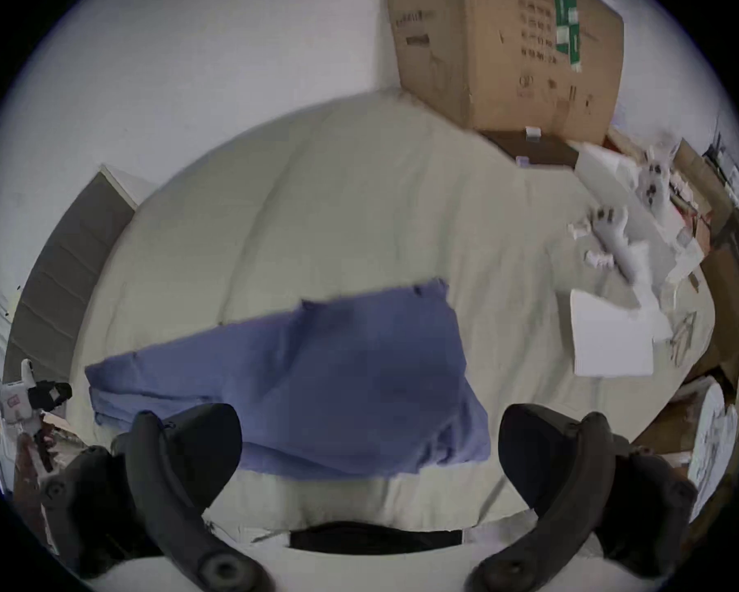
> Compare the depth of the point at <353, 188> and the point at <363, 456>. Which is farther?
point at <353, 188>
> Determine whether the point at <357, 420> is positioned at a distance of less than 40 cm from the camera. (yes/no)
yes
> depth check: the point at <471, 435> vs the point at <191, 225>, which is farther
point at <191, 225>
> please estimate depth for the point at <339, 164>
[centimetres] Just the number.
38.5
